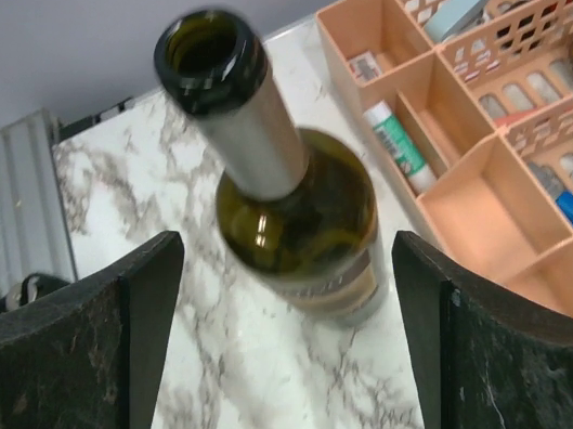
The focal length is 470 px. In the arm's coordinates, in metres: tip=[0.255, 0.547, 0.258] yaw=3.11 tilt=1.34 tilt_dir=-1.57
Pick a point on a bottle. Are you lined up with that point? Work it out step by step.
Bottle: at (299, 212)
Where the gripper would land if lowered vertically: (322, 293)
Offset right in the picture ≈ -0.002 m
Offset up in the picture ≈ 0.021 m
Picture right, in the arm's axes = (cos(yaw), sin(yaw)) = (cos(3.11), sin(3.11)) = (-1.000, 0.032)
Picture up, in the arm's axes = (-sin(yaw), cos(yaw)) = (-0.032, -1.000)
Move = offset right × picture right + offset up × picture up = -0.002 × (-1.000, 0.032) + 0.021 × (-0.032, -1.000) = (0.001, -0.021) m
New position = tip + move = (0.255, 0.547) + (0.001, -0.021) = (0.256, 0.526) m
Length of the move = √(0.001² + (-0.021)²) = 0.021 m
Lined up (within 0.02 m)? 0.021 ≥ 0.02, so no
